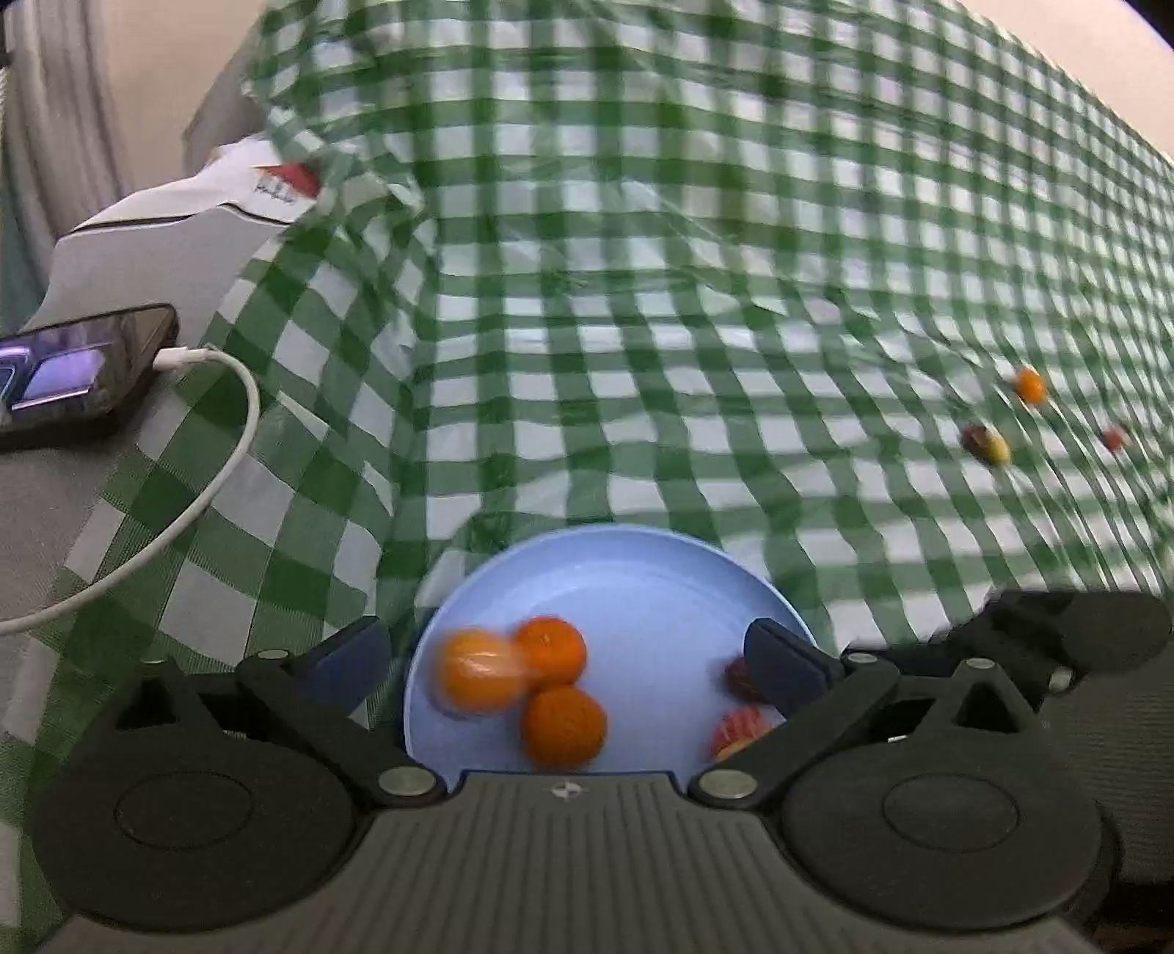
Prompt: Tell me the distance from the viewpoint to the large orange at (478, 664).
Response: Somewhere near 22.6 centimeters.

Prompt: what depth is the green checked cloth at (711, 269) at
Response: The depth is 49.8 centimeters.

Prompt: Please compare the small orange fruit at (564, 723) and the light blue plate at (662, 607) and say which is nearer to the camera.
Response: The small orange fruit, it seems.

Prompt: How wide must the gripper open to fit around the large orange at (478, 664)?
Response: I'd put it at 4.0 centimeters.

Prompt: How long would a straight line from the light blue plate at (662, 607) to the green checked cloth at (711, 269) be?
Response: Around 36.5 centimeters, point to point.

